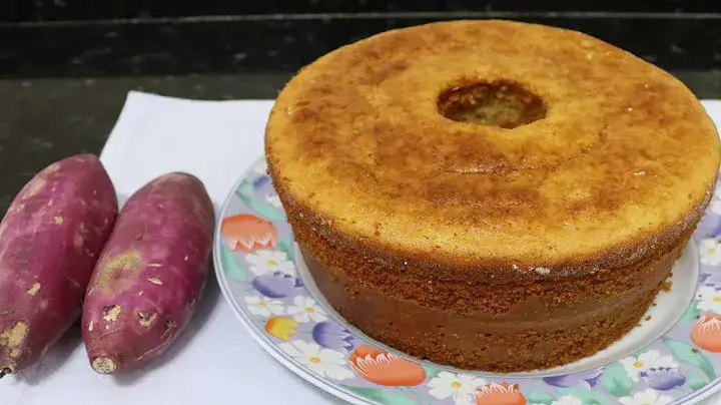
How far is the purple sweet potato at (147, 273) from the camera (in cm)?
54.4
